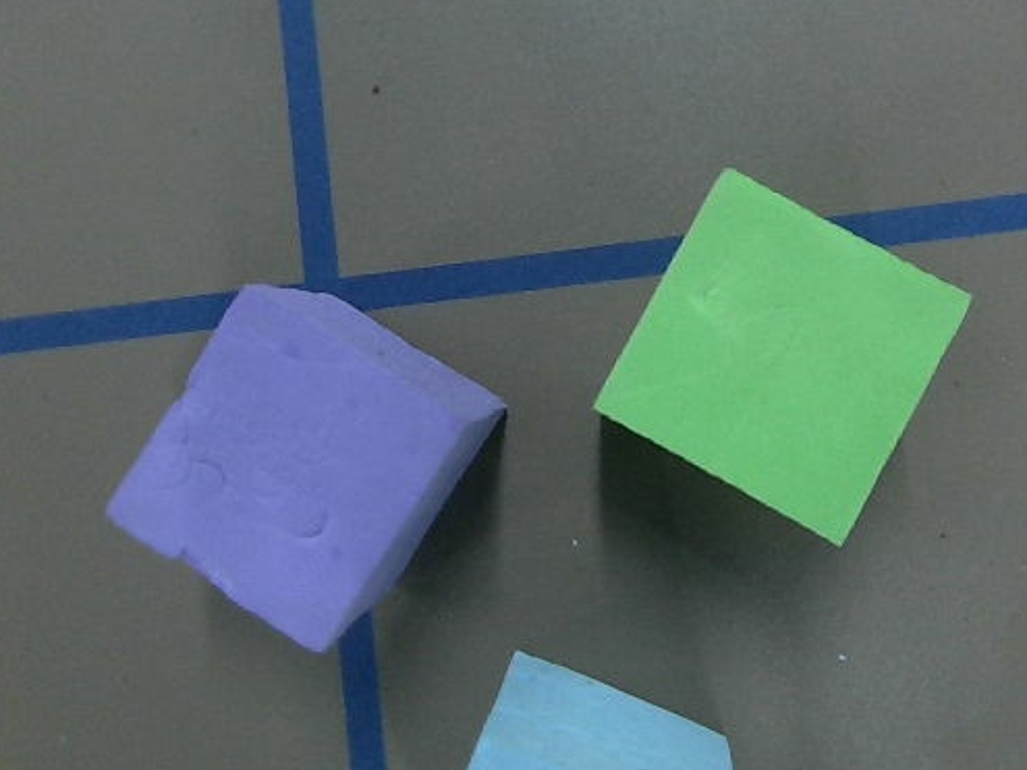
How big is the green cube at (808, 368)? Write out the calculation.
Actual span ~ 5.9 cm
Edge pixels: (657, 288), (907, 421)
Apparent span = sqrt((907 - 657)**2 + (421 - 288)**2) = 283 px
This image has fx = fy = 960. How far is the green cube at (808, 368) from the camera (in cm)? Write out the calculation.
Depth = focal length * actual span / apparent span = 960 * 5.9 / 283 = 20.0 cm
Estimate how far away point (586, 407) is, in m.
0.26
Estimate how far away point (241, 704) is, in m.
0.27
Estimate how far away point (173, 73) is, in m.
0.27
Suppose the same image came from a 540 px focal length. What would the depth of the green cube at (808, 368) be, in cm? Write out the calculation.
Depth = focal length * actual span / apparent span = 540 * 5.9 / 283 = 11.3 cm
